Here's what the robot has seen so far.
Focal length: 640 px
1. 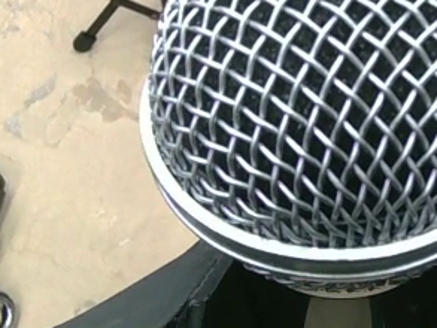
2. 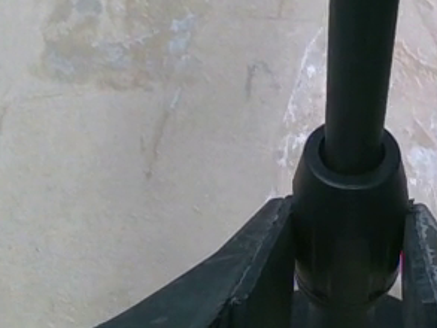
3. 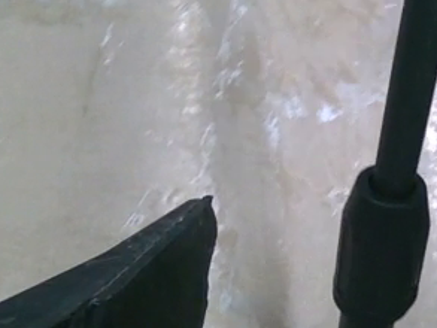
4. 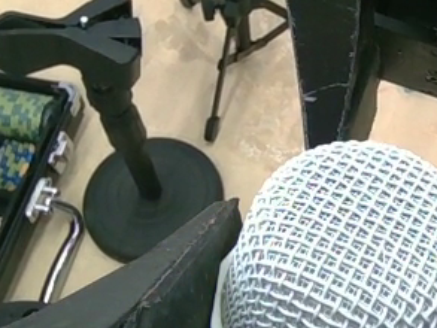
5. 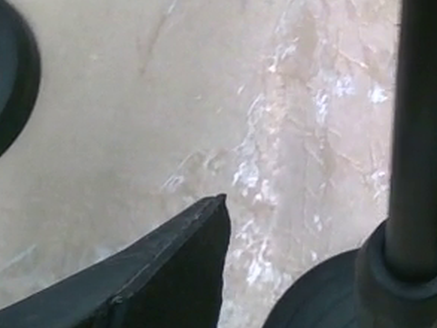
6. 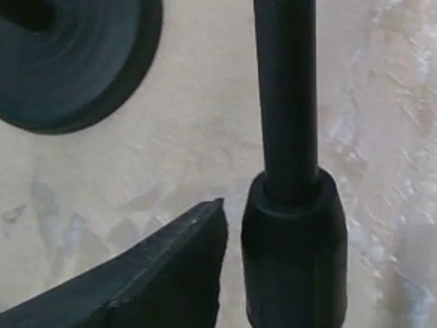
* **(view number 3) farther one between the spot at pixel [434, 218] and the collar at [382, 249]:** spot at pixel [434, 218]
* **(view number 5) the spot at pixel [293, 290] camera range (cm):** 27
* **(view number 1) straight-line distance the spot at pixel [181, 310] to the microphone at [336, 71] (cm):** 4
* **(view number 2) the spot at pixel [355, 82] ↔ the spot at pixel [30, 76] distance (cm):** 26
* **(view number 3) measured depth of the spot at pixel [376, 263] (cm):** 17
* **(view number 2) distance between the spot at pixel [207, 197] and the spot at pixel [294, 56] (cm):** 8
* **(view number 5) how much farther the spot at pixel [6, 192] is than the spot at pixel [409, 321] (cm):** 18
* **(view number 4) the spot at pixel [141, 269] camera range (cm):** 11
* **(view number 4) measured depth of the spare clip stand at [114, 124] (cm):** 43
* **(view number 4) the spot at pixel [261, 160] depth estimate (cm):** 57
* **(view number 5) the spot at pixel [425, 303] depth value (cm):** 13
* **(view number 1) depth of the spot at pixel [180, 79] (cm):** 7
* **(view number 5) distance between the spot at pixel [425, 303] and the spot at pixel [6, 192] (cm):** 23
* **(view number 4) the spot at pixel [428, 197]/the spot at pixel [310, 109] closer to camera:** spot at pixel [428, 197]
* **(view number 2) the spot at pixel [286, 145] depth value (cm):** 29
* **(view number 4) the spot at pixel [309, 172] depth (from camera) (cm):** 11
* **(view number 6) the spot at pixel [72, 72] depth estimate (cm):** 33
